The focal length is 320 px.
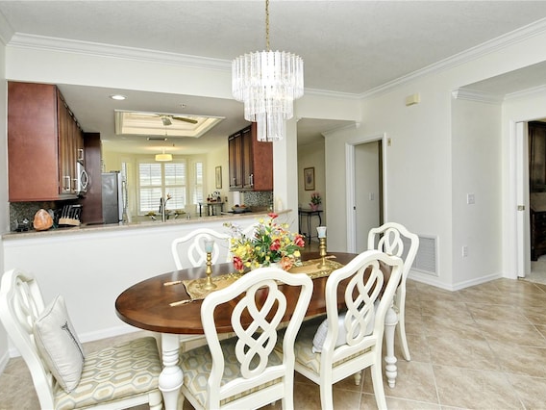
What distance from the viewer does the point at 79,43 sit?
118 inches

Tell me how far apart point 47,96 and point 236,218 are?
2.07 m

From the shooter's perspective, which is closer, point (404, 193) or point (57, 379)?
point (57, 379)

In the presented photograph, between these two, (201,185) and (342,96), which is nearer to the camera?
(342,96)

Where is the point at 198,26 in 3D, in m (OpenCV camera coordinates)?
(-0.63, -1.52, 2.77)

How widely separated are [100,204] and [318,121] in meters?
3.85

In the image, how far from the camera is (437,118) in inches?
152

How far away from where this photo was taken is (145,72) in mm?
3285

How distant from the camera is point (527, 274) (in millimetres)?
4229

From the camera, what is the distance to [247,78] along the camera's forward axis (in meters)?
2.33

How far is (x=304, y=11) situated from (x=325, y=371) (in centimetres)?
254

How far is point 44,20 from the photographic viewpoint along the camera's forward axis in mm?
2613

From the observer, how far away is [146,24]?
8.91 feet

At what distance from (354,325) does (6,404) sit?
2.16m

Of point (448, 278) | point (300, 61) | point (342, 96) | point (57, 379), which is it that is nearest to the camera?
point (57, 379)

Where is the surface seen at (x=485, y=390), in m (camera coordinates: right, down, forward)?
(1.33, 1.16, 1.98)

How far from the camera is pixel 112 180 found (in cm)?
546

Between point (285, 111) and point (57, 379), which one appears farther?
point (285, 111)

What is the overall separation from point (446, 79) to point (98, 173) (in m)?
5.44

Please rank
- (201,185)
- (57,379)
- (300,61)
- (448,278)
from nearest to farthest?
(57,379) < (300,61) < (448,278) < (201,185)

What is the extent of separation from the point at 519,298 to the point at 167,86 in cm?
440

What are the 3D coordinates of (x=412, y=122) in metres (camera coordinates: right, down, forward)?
(1.84, -1.08, 4.19)

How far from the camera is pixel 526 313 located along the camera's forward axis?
308 cm
